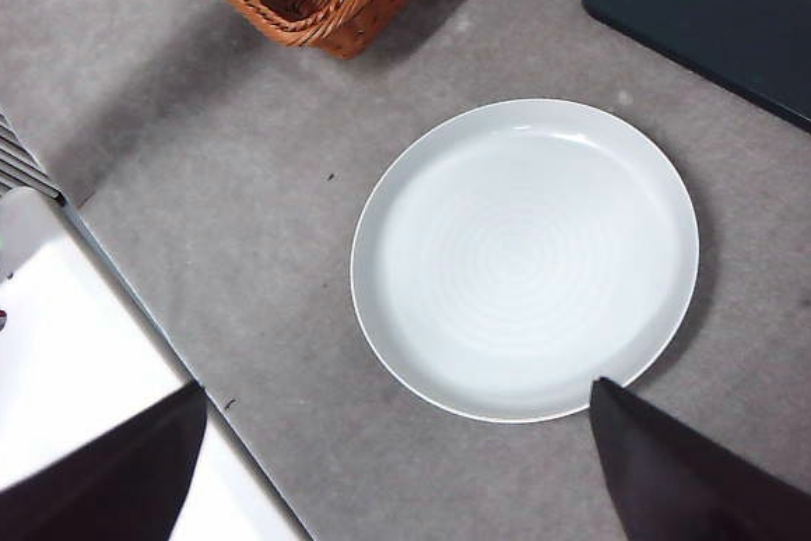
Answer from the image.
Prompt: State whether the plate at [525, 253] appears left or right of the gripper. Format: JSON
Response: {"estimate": "right"}

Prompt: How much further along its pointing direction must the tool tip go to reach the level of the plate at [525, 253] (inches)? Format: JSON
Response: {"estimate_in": 8.7}

